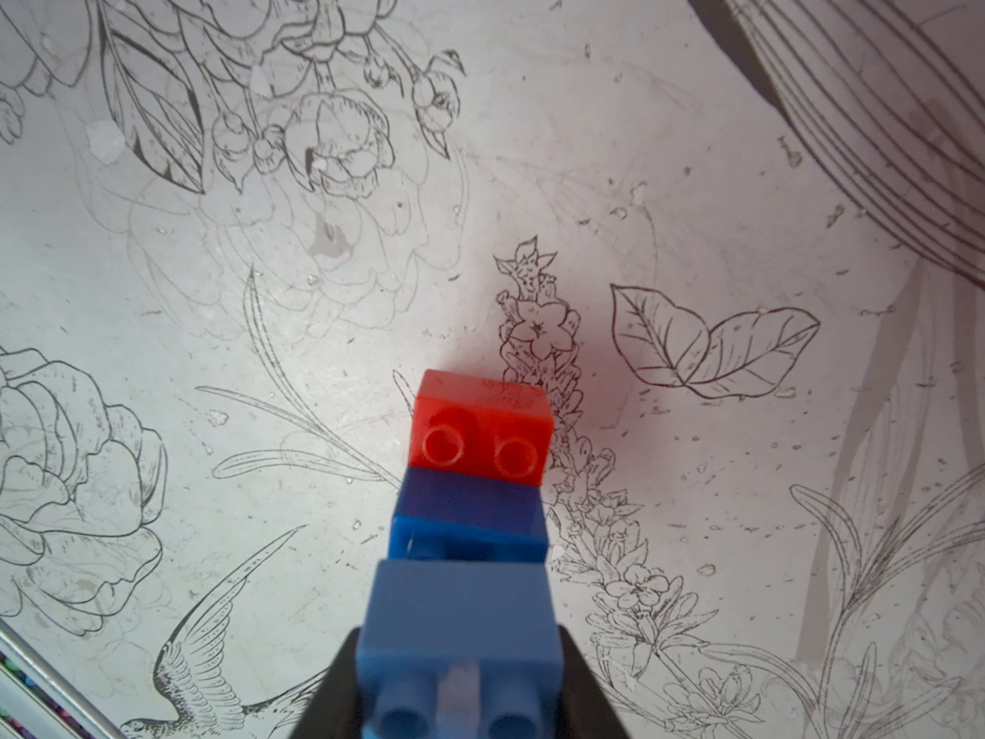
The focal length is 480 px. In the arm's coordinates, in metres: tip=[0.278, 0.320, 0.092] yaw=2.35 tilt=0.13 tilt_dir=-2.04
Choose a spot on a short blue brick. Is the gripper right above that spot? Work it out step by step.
Short blue brick: pixel (461, 517)
Going straight down, the gripper lands at: (460, 657)
Offset right in the picture ≈ 0.000 m
Offset up in the picture ≈ 0.024 m
Picture right, in the arm's axes = (cos(yaw), sin(yaw)) = (cos(2.35), sin(2.35)) = (-0.703, 0.711)
Picture up, in the arm's axes = (-sin(yaw), cos(yaw)) = (-0.711, -0.703)
Move = offset right × picture right + offset up × picture up = 0.000 × (-0.703, 0.711) + 0.024 × (-0.711, -0.703) = (-0.017, -0.017) m
Target = tip + move = (0.278, 0.320) + (-0.017, -0.017) = (0.261, 0.303) m
Length of the move = √((-0.017)² + (-0.017)²) = 0.024 m
Lined up (within 0.02 m)? 0.024 ≥ 0.02, so no
